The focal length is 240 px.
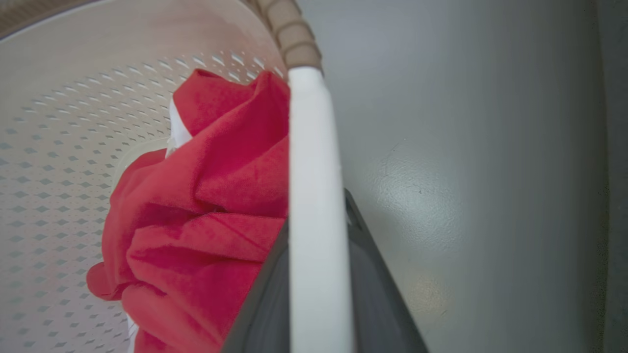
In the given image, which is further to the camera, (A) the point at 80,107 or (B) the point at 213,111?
(A) the point at 80,107

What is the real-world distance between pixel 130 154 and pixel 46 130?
0.213 feet

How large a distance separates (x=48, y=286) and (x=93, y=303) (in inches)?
1.55

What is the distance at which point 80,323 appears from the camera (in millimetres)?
201

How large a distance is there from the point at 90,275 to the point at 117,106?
6.43 inches

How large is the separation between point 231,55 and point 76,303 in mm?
260

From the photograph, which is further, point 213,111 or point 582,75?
point 582,75

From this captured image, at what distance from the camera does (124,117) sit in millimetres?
217

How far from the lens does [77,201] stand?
224 mm

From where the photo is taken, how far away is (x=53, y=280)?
20.0 centimetres

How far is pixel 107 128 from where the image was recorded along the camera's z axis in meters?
0.22

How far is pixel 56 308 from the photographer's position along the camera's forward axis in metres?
0.19

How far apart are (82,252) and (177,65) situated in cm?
20.4

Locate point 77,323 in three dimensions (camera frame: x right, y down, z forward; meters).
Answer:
(-0.210, 0.132, 0.199)

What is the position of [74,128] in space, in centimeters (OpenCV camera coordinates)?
(-21.3, -4.1, 20.5)

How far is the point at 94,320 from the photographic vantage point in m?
0.21

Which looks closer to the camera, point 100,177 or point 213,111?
point 213,111

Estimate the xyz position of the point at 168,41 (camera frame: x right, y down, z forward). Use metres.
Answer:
(-0.103, -0.094, 0.166)

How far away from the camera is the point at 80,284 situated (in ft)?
0.71

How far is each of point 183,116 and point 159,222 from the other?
0.06 meters

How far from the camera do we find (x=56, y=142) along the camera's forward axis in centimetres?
20.1
